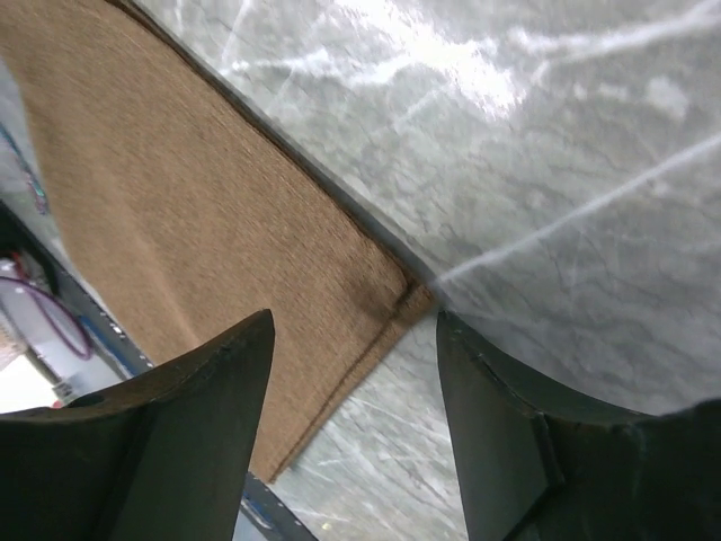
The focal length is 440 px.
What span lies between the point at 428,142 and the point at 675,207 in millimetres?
60

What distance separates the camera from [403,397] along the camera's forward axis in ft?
0.614

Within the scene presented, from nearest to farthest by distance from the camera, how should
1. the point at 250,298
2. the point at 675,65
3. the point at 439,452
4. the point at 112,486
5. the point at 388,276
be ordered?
the point at 112,486
the point at 675,65
the point at 388,276
the point at 439,452
the point at 250,298

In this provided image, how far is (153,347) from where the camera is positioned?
32.3 cm

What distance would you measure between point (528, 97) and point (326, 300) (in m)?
0.108

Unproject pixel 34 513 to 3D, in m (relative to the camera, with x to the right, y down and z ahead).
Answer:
(-0.038, 0.028, 0.049)

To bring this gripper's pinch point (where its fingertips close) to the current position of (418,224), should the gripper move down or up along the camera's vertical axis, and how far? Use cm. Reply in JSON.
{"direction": "up", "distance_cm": 3.2}

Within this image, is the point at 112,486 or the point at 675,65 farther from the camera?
the point at 675,65

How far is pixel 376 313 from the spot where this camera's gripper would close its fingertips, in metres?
0.016

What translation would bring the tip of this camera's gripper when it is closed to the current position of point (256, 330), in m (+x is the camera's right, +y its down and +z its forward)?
(-0.027, -0.001, -0.023)

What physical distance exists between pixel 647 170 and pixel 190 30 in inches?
5.99

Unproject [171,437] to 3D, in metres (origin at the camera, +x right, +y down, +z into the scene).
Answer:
(-0.033, 0.029, 0.074)

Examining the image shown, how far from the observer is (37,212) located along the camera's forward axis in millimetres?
395

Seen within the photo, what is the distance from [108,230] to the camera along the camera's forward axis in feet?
0.898

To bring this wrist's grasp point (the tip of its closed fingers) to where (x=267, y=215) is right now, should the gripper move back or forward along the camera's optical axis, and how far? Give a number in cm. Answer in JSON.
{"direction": "forward", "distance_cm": 2.4}

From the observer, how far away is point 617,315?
11.2cm

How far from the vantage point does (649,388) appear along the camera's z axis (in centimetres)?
11.6

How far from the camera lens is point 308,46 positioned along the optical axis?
0.426 feet

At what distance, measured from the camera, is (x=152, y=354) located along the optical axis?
330mm

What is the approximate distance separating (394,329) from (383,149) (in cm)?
6.5

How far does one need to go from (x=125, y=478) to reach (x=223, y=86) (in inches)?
5.47

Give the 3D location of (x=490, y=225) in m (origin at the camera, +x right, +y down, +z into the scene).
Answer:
(0.033, -0.012, 0.122)

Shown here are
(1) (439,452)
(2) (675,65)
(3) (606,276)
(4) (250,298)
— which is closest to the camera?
(2) (675,65)

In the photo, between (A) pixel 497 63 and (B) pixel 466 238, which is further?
(B) pixel 466 238

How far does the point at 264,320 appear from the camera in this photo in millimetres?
137

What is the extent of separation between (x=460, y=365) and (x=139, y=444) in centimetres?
7.1
